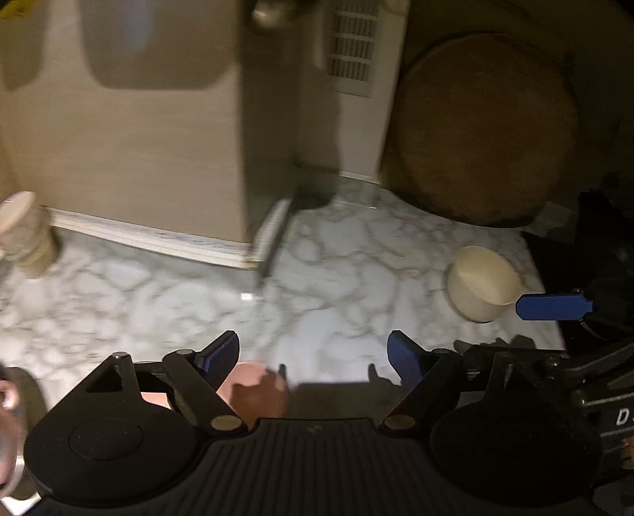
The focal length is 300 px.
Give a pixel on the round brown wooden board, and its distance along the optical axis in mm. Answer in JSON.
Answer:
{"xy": [487, 131], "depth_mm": 397}

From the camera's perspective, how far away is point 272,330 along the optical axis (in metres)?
0.350

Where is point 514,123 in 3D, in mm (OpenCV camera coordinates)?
(337, -233, 371)

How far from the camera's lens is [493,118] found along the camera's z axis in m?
0.377

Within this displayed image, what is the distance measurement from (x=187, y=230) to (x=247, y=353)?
166 millimetres

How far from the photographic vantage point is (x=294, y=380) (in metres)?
0.308

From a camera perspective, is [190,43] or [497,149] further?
[497,149]

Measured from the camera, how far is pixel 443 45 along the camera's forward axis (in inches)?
12.43

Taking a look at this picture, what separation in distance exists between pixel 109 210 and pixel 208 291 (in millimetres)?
190

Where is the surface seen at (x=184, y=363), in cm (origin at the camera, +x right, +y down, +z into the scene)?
(-4.3, 3.3, 8.8)

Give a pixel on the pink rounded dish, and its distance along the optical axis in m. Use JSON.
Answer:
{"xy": [254, 389], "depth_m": 0.240}

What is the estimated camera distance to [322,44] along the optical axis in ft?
1.185

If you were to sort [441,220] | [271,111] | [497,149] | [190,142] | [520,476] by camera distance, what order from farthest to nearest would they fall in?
[441,220] > [497,149] > [271,111] > [190,142] > [520,476]

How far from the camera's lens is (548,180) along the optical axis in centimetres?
42.6

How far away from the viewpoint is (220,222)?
1.065 ft

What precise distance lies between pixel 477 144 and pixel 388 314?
0.325 metres

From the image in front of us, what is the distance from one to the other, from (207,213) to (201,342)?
0.152 m

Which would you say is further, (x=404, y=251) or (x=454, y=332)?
(x=404, y=251)

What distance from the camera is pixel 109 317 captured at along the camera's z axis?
331 millimetres
